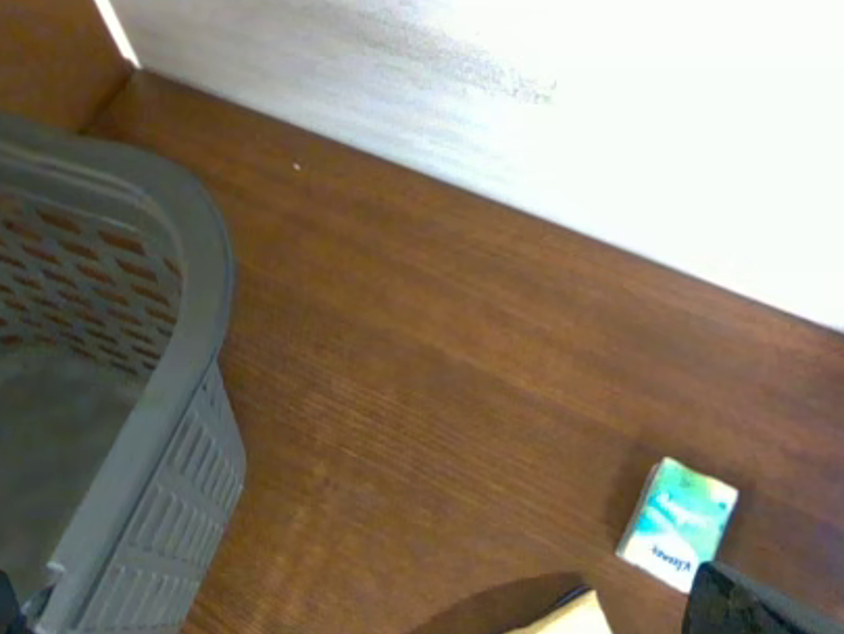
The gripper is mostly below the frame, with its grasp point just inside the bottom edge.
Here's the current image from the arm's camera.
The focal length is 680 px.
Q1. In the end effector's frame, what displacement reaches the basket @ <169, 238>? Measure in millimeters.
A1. Left by 72 millimetres, up by 2 millimetres and forward by 183 millimetres.

